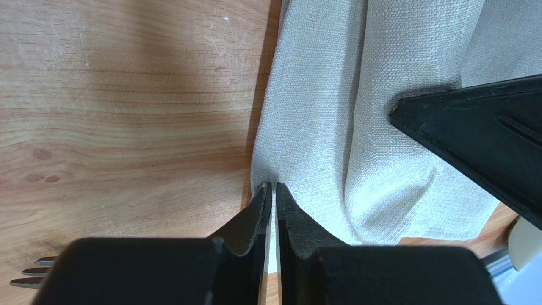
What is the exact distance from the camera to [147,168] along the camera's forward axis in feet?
0.39

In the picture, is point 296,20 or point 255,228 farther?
point 296,20

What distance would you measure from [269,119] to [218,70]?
0.03 meters

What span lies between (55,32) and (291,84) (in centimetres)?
8.4

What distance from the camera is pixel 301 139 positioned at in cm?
14.0

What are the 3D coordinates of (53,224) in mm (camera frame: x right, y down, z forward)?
(-93, 29, 115)

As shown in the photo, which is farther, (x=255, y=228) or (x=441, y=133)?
(x=441, y=133)

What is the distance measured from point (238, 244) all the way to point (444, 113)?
0.304 ft

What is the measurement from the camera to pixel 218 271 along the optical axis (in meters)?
0.03

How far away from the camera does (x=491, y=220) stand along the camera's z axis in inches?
14.01

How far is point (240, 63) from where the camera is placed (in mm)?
112

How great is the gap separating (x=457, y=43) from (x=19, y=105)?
16.0cm

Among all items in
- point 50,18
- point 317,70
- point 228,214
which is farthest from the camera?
point 228,214

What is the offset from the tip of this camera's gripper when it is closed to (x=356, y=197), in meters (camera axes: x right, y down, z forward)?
(0.049, 0.006, 0.013)

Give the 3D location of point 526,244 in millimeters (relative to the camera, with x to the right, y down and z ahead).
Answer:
(374, 133, 405)

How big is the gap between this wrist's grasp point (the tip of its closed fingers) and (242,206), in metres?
0.02

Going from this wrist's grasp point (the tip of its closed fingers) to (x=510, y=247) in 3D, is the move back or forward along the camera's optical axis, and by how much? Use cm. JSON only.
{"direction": "forward", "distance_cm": 25.6}

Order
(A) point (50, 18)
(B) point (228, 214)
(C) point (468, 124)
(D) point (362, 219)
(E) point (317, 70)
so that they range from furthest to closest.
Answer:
(D) point (362, 219), (B) point (228, 214), (E) point (317, 70), (C) point (468, 124), (A) point (50, 18)

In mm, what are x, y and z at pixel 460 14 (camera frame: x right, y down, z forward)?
(71, -54, 105)

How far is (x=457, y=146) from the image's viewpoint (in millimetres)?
108

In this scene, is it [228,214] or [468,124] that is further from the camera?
[228,214]

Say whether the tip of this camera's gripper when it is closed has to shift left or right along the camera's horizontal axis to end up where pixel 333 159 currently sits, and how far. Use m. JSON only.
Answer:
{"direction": "right", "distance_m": 0.033}

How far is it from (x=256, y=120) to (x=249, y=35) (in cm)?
3.8

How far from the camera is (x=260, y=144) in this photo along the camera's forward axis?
132 millimetres

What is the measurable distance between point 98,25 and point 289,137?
87 mm

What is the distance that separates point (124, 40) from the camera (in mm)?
91

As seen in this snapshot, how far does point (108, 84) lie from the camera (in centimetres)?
9.6
